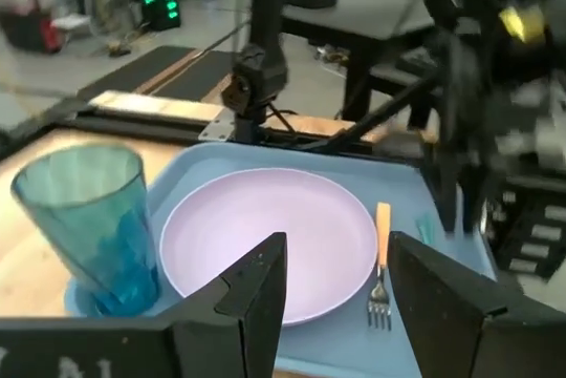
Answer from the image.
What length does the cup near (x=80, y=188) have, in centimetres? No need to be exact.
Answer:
I'd guess 16 centimetres.
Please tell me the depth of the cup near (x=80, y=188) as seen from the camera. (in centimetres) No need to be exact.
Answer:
Close to 30 centimetres.
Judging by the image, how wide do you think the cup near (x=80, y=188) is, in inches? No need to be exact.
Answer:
Just about 3 inches.
